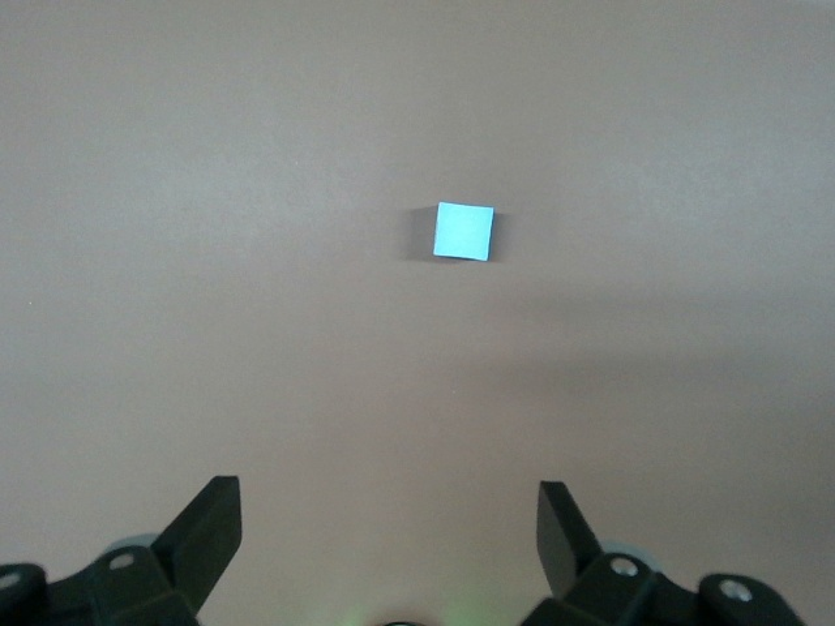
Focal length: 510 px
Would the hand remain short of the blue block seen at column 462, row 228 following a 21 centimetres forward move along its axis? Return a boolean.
True
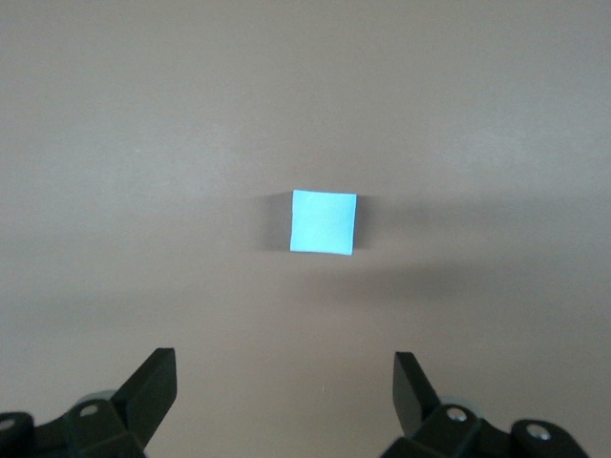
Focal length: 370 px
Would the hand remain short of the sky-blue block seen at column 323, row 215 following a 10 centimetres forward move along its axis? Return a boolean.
True
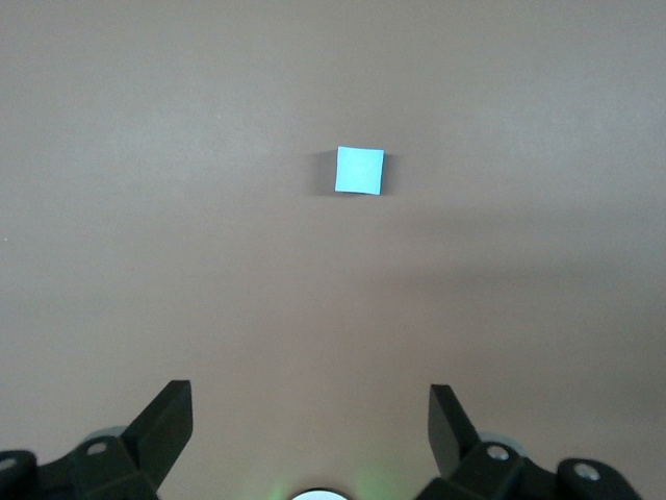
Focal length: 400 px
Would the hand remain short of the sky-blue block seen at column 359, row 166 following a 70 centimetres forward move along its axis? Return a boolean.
False
